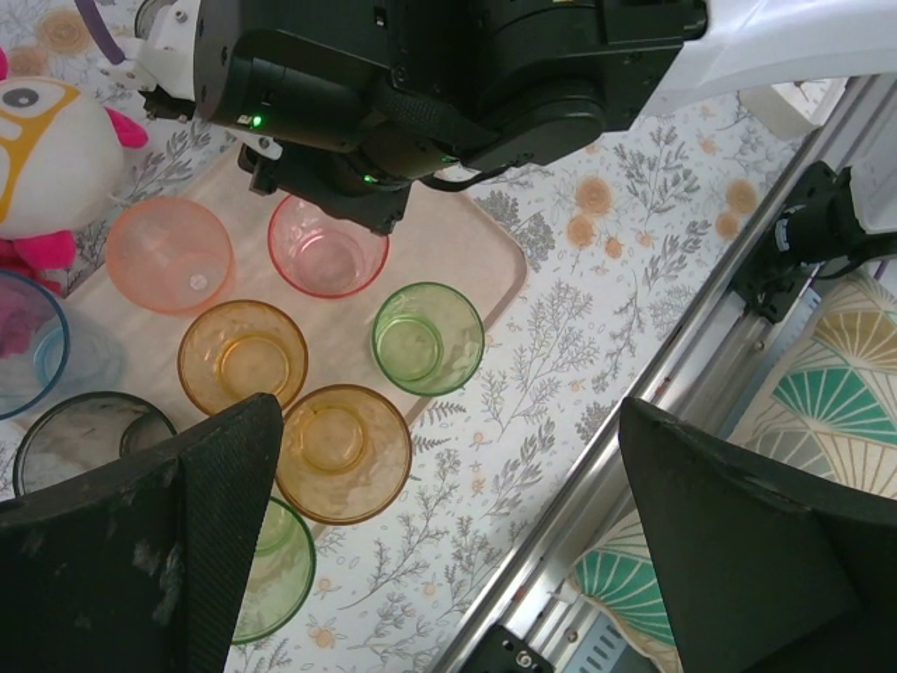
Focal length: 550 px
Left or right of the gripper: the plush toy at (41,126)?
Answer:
Left.
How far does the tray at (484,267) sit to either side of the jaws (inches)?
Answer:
1.3 inches to the right.
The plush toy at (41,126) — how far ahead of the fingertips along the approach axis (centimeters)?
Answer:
About 25.6 centimeters.
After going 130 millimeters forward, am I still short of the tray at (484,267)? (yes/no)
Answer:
Yes.
